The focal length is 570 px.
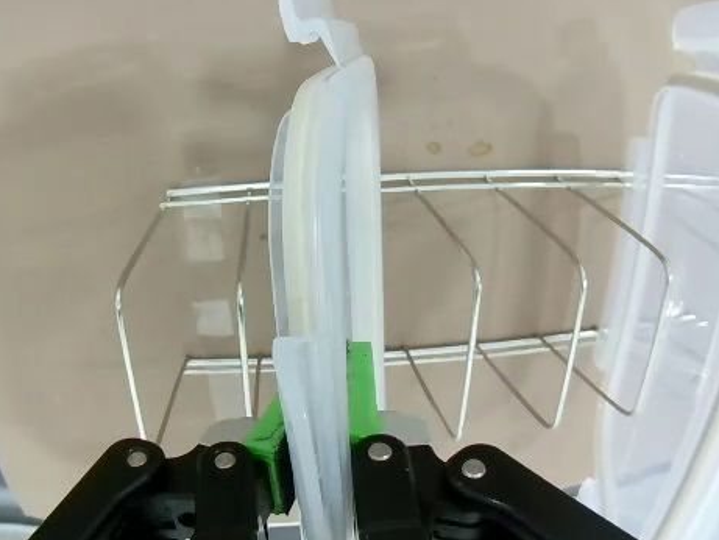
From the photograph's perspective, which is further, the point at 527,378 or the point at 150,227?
the point at 527,378

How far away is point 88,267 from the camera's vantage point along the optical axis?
10.05 inches

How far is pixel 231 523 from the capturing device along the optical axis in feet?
0.279

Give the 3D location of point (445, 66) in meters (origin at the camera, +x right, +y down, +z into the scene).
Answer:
(0.039, -0.091, 0.243)

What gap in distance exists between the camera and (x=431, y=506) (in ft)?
0.327

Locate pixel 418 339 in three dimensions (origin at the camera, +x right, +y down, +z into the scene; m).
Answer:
(0.031, 0.036, 0.293)

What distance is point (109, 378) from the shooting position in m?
0.280

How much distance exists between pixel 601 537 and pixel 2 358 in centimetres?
30.0

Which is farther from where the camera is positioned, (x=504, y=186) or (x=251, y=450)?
(x=504, y=186)

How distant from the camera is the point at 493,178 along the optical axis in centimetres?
26.7

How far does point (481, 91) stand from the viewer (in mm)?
249

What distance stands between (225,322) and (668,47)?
27.0 cm

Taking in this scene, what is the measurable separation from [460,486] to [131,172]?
20.7 centimetres

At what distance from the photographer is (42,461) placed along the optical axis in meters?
0.295

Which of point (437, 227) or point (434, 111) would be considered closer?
point (434, 111)

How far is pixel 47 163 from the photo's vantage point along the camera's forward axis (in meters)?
0.234

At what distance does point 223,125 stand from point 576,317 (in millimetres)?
204
